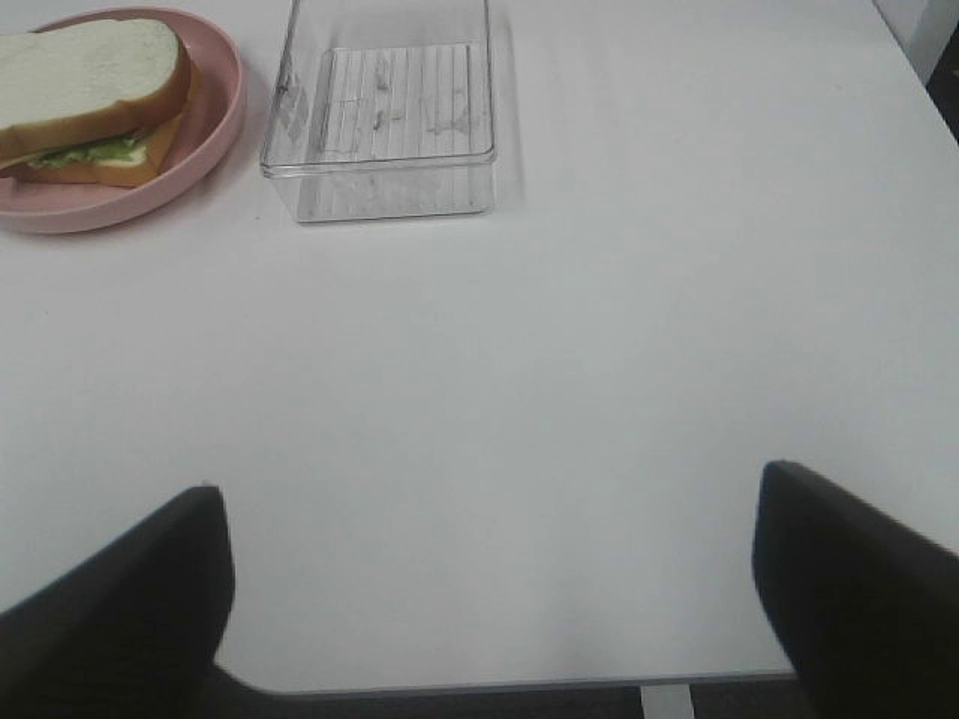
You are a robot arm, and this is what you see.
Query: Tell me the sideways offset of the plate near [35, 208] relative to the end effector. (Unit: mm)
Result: 263 mm left to line up with the plate near [35, 208].
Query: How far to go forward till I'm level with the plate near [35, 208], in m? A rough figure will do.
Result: Roughly 0.36 m.
